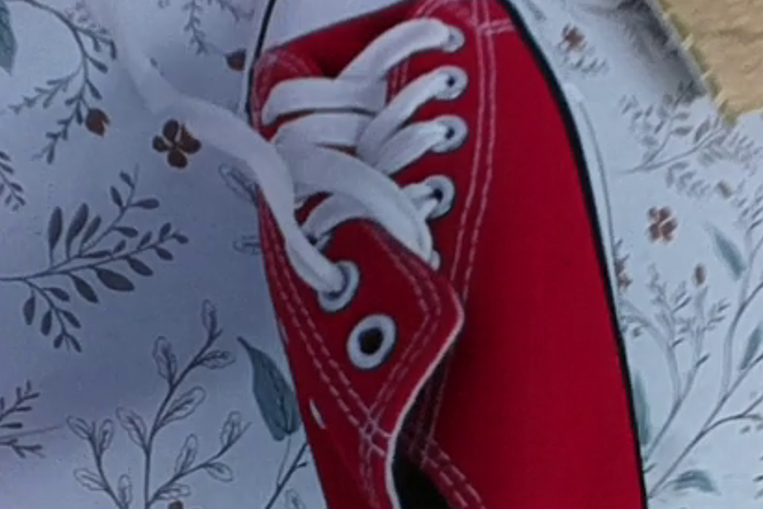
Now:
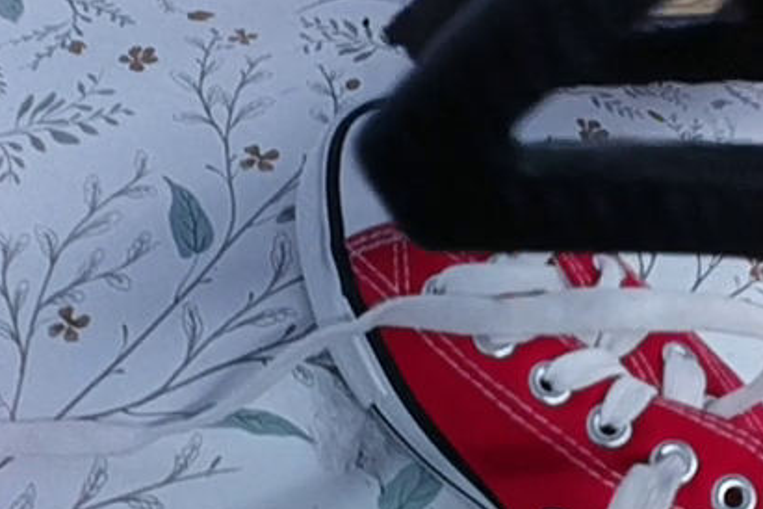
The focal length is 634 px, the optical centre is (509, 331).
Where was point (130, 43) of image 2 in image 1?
[162, 113]
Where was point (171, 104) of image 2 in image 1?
[228, 225]
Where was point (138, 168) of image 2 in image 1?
[207, 325]
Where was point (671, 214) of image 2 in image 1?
moved
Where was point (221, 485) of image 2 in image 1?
out of view
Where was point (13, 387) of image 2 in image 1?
out of view
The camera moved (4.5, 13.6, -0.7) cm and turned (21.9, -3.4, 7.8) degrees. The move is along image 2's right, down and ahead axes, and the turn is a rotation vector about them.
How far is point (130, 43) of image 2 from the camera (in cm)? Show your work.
In image 1: (162, 113)
Lens distortion: too large to triangulate
Estimated depth ~ 21.2 cm
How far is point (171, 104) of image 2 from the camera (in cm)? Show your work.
In image 1: (228, 225)
Lens distortion: too large to triangulate
Estimated depth ~ 20.2 cm
